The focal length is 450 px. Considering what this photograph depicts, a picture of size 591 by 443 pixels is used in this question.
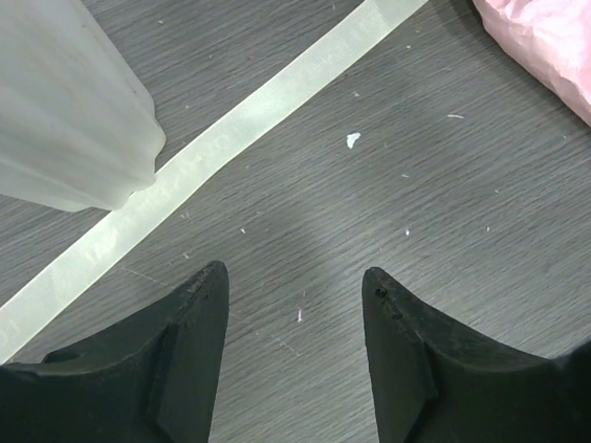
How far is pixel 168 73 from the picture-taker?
0.261m

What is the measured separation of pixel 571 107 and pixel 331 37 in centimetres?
14.6

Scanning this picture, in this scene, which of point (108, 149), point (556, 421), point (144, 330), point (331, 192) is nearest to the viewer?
point (556, 421)

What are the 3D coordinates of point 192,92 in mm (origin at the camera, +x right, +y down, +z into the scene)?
(-59, -74, 261)

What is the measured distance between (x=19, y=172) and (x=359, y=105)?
18.2 cm

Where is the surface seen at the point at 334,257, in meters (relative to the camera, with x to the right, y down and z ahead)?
(0.023, 0.020, 0.259)

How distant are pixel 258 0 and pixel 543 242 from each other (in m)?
0.223

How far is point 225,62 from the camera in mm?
263

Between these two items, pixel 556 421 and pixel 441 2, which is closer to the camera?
pixel 556 421

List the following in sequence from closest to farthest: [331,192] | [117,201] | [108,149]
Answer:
[108,149] < [117,201] < [331,192]

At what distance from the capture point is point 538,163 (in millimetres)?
272

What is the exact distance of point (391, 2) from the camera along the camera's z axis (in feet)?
0.897

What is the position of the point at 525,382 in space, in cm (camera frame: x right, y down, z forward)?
(2.3, 1.6, 4.4)

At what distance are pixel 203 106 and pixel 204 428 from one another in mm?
190

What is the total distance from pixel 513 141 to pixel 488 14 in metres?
0.075

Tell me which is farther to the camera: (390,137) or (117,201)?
(390,137)

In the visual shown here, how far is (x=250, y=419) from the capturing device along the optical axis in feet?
0.816

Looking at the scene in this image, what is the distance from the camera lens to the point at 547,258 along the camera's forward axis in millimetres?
267

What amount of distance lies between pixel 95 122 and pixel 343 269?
0.496 ft

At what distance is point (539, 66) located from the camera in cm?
25.0

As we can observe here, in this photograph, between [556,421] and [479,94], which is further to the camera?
[479,94]

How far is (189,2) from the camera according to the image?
0.265 metres

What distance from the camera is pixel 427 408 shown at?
0.239 feet
